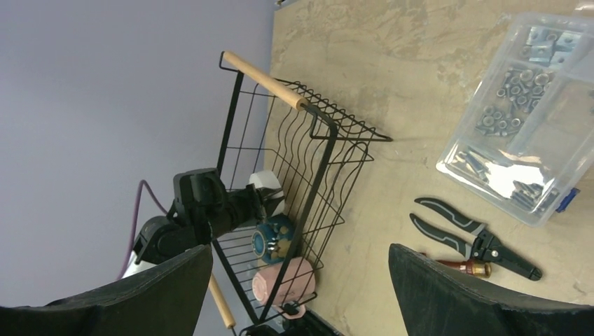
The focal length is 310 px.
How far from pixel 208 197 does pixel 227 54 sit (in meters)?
0.258

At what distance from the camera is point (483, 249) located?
39.3cm

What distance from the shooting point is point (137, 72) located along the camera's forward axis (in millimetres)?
644

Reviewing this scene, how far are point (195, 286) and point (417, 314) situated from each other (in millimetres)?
85

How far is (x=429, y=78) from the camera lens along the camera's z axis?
457 millimetres

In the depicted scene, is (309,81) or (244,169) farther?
(244,169)

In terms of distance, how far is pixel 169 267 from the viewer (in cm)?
10.2

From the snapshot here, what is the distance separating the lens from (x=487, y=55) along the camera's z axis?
39.3 cm

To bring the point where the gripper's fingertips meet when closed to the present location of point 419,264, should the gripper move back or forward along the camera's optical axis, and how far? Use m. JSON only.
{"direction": "back", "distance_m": 0.039}

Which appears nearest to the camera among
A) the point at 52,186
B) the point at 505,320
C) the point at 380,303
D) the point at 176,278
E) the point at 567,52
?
the point at 505,320

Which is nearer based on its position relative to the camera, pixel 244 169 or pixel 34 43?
pixel 34 43

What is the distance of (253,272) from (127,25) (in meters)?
0.690

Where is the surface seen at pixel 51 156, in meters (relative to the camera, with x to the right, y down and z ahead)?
(-0.486, -0.030, 0.582)

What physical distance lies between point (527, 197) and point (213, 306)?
0.812 m

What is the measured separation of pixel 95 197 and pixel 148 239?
0.990 feet

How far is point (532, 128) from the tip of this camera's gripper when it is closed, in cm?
34.3

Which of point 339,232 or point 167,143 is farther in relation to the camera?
point 167,143

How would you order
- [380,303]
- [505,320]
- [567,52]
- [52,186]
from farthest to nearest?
[52,186]
[380,303]
[567,52]
[505,320]

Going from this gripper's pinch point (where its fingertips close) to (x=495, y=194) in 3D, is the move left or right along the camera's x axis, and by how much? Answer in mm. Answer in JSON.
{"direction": "right", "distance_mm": 232}

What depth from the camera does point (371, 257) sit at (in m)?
0.551

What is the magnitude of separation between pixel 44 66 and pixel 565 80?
79.2cm

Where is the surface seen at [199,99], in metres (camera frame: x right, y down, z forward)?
(-0.247, -0.174, 0.733)

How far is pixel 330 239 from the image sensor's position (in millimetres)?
637

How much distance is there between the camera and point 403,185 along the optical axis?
19.53 inches

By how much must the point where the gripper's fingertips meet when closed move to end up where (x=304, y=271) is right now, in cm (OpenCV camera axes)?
(0.6, 17.1, 48.2)

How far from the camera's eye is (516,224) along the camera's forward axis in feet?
1.218

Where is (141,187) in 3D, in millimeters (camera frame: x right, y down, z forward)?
(-362, 36, 678)
